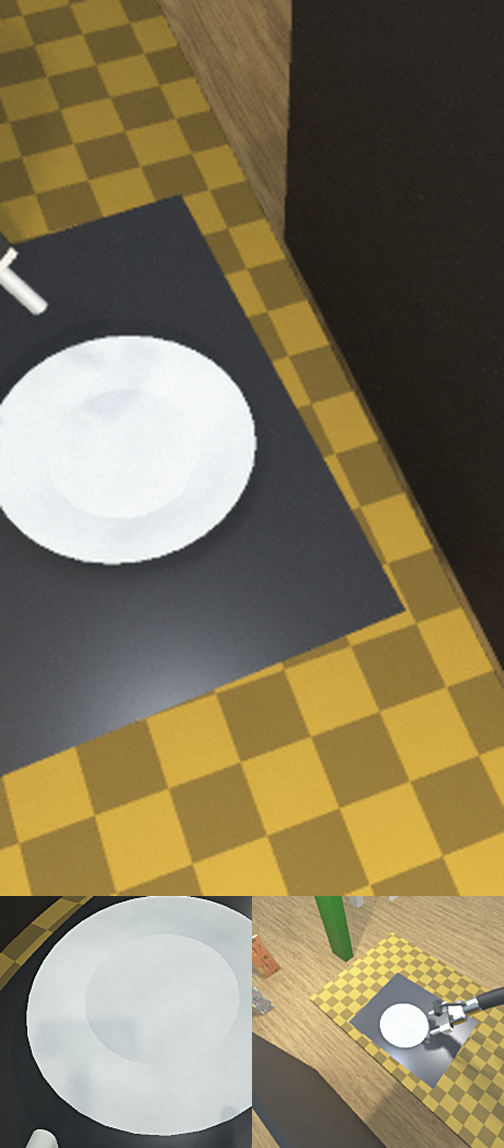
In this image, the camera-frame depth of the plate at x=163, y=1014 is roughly 18.0 cm.
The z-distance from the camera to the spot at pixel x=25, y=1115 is 17.0 cm.
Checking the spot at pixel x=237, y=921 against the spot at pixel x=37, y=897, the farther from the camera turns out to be the spot at pixel x=37, y=897.
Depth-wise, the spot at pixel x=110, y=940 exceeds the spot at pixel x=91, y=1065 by 5.6 cm.
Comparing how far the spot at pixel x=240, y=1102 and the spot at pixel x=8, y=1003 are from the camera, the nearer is the spot at pixel x=240, y=1102.
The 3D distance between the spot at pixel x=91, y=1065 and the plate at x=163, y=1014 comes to 6.6 cm.
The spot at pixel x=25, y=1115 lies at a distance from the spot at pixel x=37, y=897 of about 58.7 cm.
